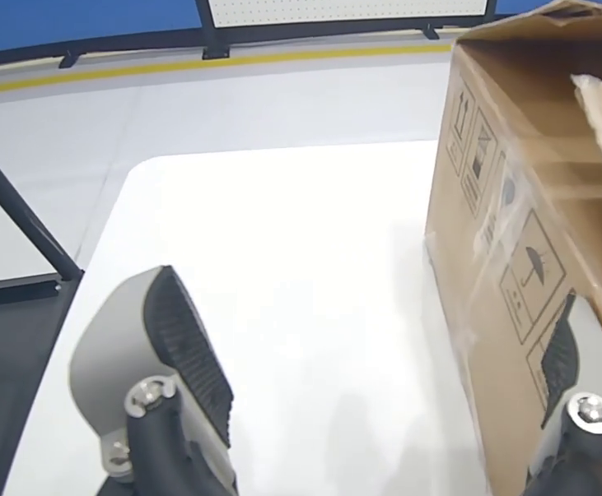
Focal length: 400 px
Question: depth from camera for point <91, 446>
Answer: 25.1 cm

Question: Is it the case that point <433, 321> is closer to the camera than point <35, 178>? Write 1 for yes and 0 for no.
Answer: 1

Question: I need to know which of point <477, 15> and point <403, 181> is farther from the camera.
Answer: Point <477, 15>

